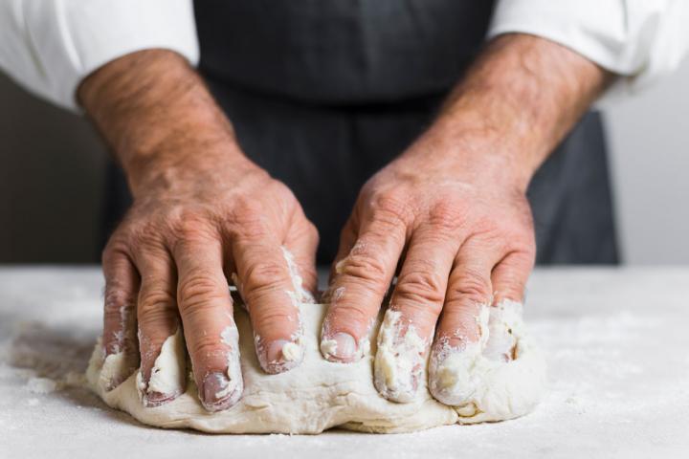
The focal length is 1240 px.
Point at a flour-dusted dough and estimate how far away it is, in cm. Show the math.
Position in the image: (336, 391)
Opposite edges: (91, 387), (543, 387)
Size in pixels = 543 - 91 = 452 px
Actual size: about 22.5 cm
Distance = focal length * actual size / size in pixels = 1240 * 22.5 / 452 = 61.7 cm
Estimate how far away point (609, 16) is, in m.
0.80
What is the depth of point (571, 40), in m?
0.80
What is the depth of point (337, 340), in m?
0.61
